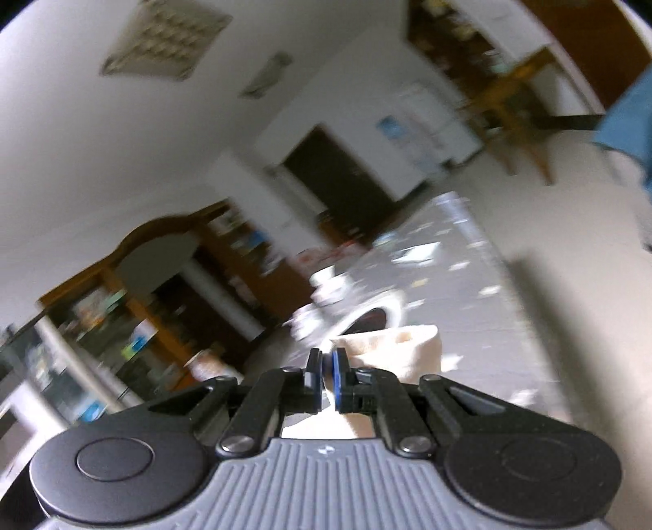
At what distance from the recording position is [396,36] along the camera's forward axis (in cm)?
352.2

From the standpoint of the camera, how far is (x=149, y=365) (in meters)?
2.275

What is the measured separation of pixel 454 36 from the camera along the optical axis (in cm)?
242.5

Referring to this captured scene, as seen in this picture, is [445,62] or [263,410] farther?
[445,62]

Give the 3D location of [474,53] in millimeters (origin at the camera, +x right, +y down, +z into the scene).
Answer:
(1608, -2461, 2268)

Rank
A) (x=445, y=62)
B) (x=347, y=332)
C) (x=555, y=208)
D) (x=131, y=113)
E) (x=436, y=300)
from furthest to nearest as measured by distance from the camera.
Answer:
(x=445, y=62) > (x=131, y=113) > (x=555, y=208) > (x=347, y=332) > (x=436, y=300)

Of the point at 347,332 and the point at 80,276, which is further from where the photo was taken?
the point at 80,276

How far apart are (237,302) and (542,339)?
501.2 centimetres

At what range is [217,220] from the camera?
409.0 cm

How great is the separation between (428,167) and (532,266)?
3.566 meters

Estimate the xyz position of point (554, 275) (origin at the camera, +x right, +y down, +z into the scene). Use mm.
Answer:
(1055, -30, 1104)

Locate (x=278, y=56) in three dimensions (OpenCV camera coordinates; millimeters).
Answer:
(-575, -2768, 2925)

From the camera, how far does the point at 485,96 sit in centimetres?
148.0

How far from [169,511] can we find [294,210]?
15.300ft

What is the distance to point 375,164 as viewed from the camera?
4588 millimetres

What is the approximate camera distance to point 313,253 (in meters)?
4.486

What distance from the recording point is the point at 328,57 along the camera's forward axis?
378.1cm

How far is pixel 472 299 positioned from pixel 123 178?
340.4 cm

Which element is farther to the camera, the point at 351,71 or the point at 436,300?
the point at 351,71

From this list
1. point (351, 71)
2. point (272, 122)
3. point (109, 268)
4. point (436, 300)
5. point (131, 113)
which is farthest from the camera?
point (272, 122)

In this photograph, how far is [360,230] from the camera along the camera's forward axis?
5.043m

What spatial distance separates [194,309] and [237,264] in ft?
4.159

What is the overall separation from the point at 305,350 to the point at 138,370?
2126 mm
